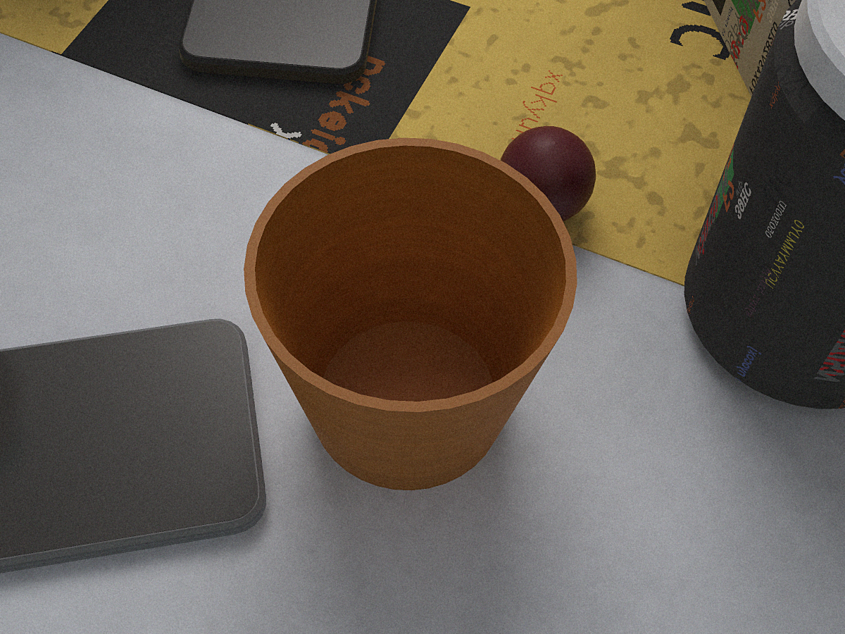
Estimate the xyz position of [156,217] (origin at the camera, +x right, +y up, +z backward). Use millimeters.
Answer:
(-96, 36, -418)

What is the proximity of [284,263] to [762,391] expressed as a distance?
0.16 meters

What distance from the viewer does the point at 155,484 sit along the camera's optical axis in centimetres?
35.3

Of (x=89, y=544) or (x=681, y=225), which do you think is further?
(x=681, y=225)

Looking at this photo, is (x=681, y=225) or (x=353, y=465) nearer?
(x=353, y=465)

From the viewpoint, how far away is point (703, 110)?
17.77 inches

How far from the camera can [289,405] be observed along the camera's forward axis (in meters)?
0.38

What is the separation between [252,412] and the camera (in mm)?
368

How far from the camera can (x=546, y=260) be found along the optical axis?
12.96 inches

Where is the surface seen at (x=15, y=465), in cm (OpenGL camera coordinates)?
(-12.5, -4.6, -35.5)

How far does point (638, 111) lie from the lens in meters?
0.45

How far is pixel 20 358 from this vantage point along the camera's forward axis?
1.233ft

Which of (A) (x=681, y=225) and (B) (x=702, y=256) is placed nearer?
(B) (x=702, y=256)

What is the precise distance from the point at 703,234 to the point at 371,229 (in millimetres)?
109

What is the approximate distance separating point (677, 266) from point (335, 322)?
0.13 m

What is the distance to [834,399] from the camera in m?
0.37

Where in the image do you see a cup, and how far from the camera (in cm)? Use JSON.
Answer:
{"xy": [409, 302], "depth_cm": 38.5}

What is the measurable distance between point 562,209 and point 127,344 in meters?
0.15
